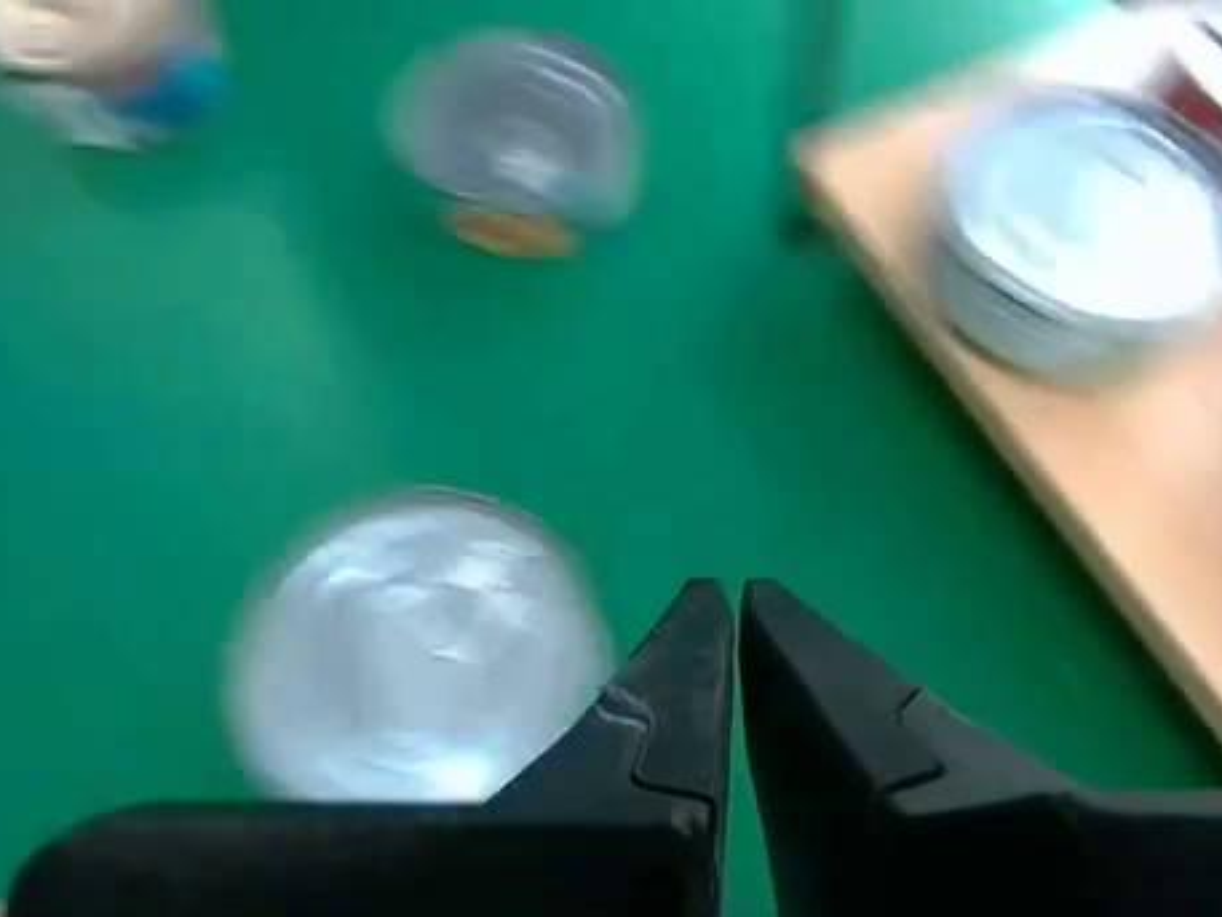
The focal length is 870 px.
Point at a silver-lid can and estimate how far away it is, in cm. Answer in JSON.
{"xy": [514, 132], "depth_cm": 31.9}
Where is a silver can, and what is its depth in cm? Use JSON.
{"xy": [102, 65], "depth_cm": 32.4}
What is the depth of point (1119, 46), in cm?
30.5
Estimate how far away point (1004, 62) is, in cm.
37.0
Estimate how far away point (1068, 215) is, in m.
0.240
